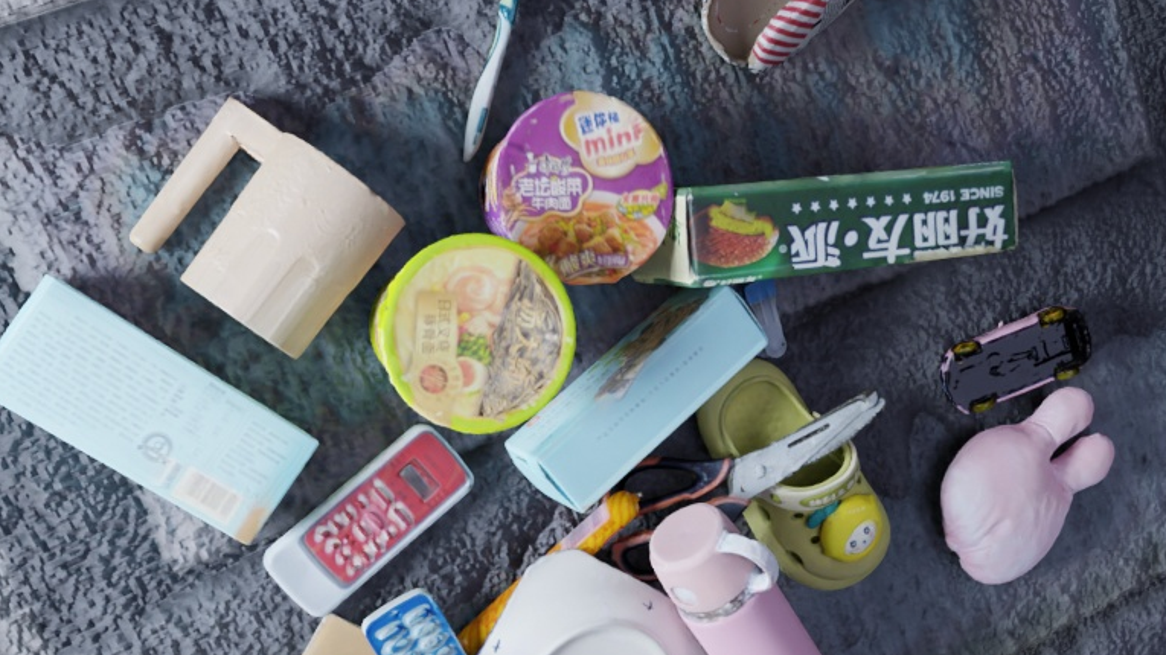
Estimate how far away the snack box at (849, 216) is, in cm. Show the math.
Edges: (632, 274), (1017, 242)
Real size ≈ 25.6 cm
Size in the image = √((1017 - 632)² + (274 - 242)²) = 386 px
Focal length ≈ 1400 px
Distance = focal length × real size / size in the image = 1400 × 25.6 / 386 = 92.8 cm
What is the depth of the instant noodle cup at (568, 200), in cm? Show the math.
Edges: (579, 90), (579, 285)
Real size ≈ 12.0 cm
Size in the image = 285 - 90 = 195 px
Distance = focal length × real size / size in the image = 1400 × 12.0 / 195 = 86.2 cm
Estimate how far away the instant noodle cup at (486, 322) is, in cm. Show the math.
Edges: (369, 333), (576, 333)
Real size ≈ 12.4 cm
Size in the image = 576 - 369 = 207 px
Distance = focal length × real size / size in the image = 1400 × 12.4 / 207 = 83.9 cm
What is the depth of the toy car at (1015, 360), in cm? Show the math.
Edges: (943, 387), (1089, 330)
Real size ≈ 11.8 cm
Size in the image = √((1089 - 943)² + (387 - 330)²) = 157 px
Distance = focal length × real size / size in the image = 1400 × 11.8 / 157 = 105.2 cm
